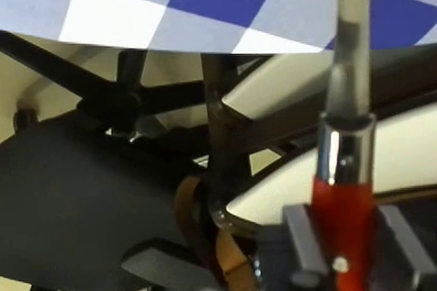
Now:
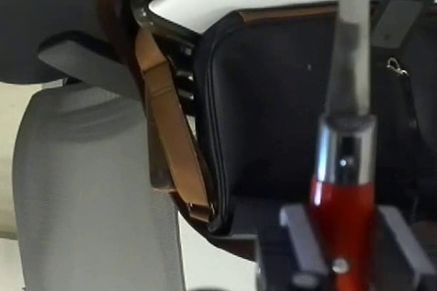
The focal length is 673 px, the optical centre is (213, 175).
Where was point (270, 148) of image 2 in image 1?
out of view
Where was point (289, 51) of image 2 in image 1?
hidden
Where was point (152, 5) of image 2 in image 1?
[229, 207]
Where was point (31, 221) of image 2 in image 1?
out of view
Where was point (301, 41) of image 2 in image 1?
hidden
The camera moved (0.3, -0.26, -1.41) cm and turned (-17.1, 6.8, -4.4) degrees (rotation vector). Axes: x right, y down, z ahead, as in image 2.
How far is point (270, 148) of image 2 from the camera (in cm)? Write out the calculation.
Match in image 1: out of view, so can't triangulate
Estimated depth ~ 91.7 cm
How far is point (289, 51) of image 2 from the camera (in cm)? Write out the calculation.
Match in image 1: hidden, so can't triangulate
Estimated depth ~ 88.3 cm
